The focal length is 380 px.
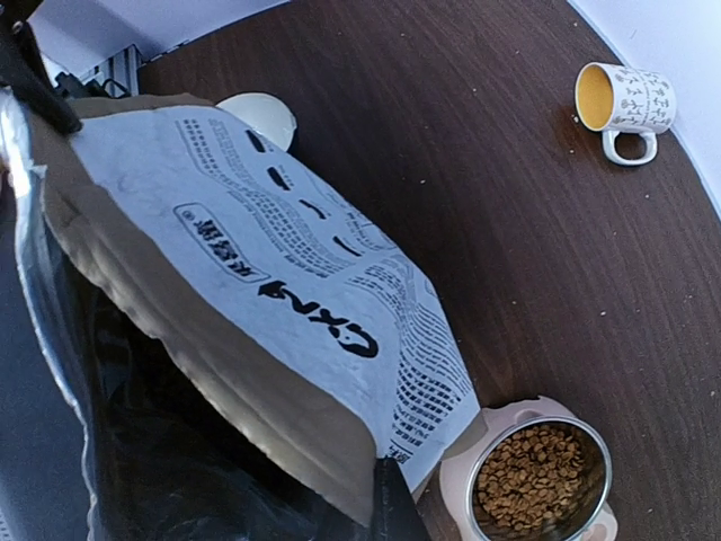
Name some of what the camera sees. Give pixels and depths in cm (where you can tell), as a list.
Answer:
- pet food (539, 479): 27.3 cm
- white bowl (261, 113): 37.0 cm
- patterned mug (624, 102): 34.4 cm
- white back panel (293, 282)

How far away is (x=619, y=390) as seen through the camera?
34.9cm

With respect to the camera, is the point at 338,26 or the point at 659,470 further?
the point at 338,26

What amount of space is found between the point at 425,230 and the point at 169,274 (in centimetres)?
32.8

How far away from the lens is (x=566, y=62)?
44.9 cm

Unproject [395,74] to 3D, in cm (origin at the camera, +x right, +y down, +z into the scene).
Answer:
(3.7, -24.3, 43.9)

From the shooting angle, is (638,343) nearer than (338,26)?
Yes

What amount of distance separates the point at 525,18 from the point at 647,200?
0.328m

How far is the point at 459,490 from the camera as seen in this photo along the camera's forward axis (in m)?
0.293

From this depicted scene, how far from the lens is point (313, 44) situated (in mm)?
454

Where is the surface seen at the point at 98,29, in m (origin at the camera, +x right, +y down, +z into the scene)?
(-0.411, -0.365, 0.406)

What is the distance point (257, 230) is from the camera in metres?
0.135

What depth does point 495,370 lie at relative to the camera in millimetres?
359

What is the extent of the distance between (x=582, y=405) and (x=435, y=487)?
0.588 ft

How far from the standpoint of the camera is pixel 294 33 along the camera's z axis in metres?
0.461

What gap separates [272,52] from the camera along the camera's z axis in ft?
1.486

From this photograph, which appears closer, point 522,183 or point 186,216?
point 186,216
